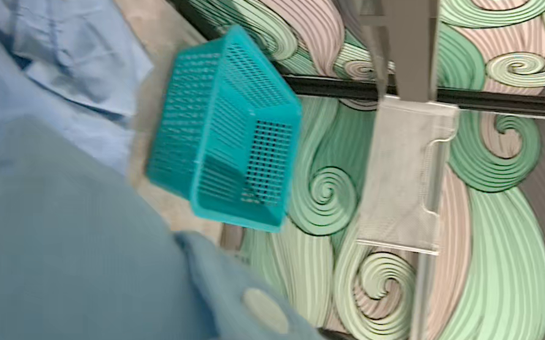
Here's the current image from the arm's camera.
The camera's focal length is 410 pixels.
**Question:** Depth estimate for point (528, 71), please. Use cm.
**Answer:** Close to 65.1 centimeters.

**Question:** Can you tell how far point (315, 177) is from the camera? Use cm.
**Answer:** That's 89.2 centimeters.

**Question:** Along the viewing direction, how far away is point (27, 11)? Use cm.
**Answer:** 43.3 centimeters, roughly.

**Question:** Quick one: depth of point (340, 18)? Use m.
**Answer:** Point (340, 18) sits about 0.655 meters away.

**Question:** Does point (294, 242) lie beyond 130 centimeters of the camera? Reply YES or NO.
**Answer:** NO

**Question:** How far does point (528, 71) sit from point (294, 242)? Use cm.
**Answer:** Straight line: 55.3 centimeters.

